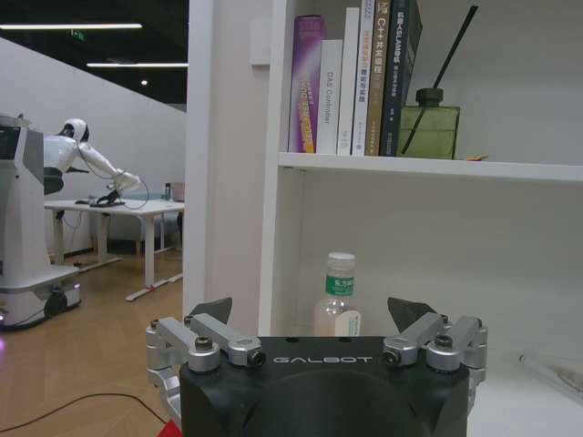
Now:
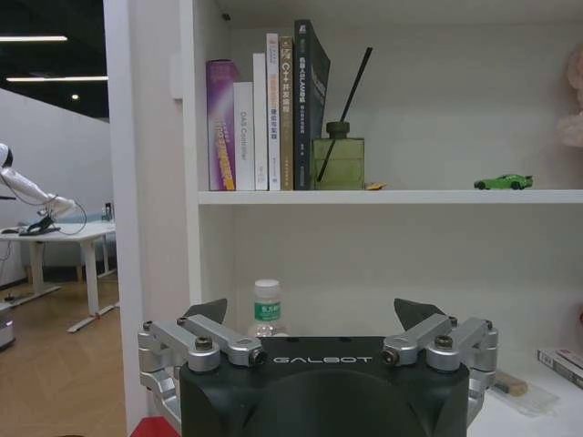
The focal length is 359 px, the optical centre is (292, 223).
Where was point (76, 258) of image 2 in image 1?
[137, 232]
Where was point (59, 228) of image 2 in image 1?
[124, 203]
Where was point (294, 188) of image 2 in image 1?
[380, 155]
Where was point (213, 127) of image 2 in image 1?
[297, 87]
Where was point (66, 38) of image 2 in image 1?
[141, 26]
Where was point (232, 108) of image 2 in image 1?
[319, 68]
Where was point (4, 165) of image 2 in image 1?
[81, 140]
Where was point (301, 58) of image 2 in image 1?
[400, 13]
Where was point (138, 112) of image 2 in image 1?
[216, 78]
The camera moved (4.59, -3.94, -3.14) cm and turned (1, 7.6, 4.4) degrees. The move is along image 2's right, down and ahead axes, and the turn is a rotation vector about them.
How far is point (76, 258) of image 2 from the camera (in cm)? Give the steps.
Match in image 1: (137, 232)
Lens distortion: small
With the camera's turn undone = (137, 232) rotated by (-1, -7.6, -4.4) degrees = (78, 254)
Disparity in y = 254 − 258 = -4 px, too small to triangulate
Estimated depth ≈ 410.0 cm
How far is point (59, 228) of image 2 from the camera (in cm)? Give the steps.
Match in image 1: (124, 203)
Lens distortion: small
With the camera's turn undone = (124, 203) rotated by (-1, -7.6, -4.4) degrees = (61, 224)
Disparity in y = 224 − 228 = -4 px, too small to triangulate
Estimated depth ≈ 300.2 cm
